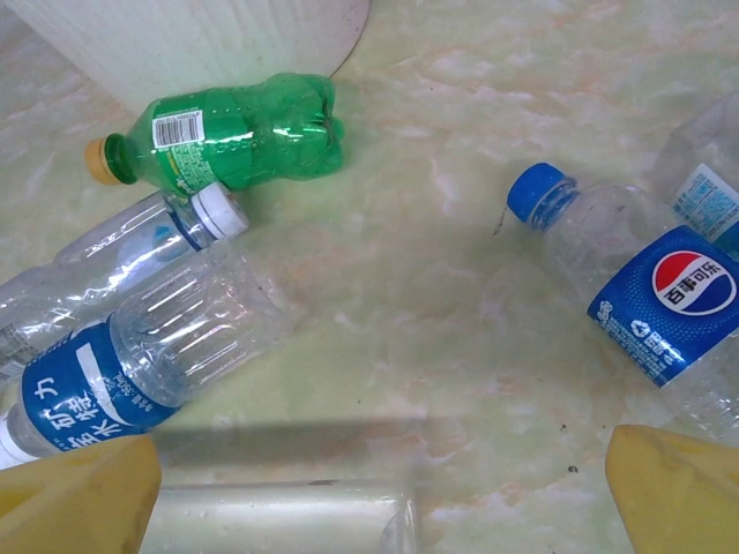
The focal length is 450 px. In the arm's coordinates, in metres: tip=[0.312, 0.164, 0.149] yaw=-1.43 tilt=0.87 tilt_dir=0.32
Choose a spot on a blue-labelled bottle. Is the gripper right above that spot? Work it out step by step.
Blue-labelled bottle: at (647, 289)
Spot straight below the gripper: (441, 465)
Offset right in the picture ~ 0.089 m
Offset up in the picture ~ 0.060 m
Picture right, in the arm's axes = (cos(yaw), sin(yaw)) = (cos(-1.43), sin(-1.43)) = (0.140, -0.990)
Picture up, in the arm's axes = (-sin(yaw), cos(yaw)) = (0.990, 0.140)
Move = offset right * picture right + offset up * picture up = 0.089 * (0.140, -0.990) + 0.060 * (0.990, 0.140) = (0.072, -0.080) m
New position = tip + move = (0.312, 0.164) + (0.072, -0.080) = (0.384, 0.084) m
Distance to move = sqrt(0.072**2 + (-0.080)**2) = 0.108 m
Lined up (within 0.02 m)? 0.108 >= 0.02, so no
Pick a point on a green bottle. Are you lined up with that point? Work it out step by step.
Green bottle: at (244, 133)
Spot straight below the gripper: (441, 465)
Offset right in the picture ~ -0.089 m
Offset up in the picture ~ 0.170 m
Picture right, in the arm's axes = (cos(yaw), sin(yaw)) = (cos(-1.43), sin(-1.43)) = (0.140, -0.990)
Picture up, in the arm's axes = (-sin(yaw), cos(yaw)) = (0.990, 0.140)
Move = offset right * picture right + offset up * picture up = -0.089 * (0.140, -0.990) + 0.170 * (0.990, 0.140) = (0.156, 0.112) m
New position = tip + move = (0.312, 0.164) + (0.156, 0.112) = (0.468, 0.276) m
Distance to move = sqrt(0.156**2 + 0.112**2) = 0.192 m
Lined up (within 0.02 m)? 0.192 >= 0.02, so no
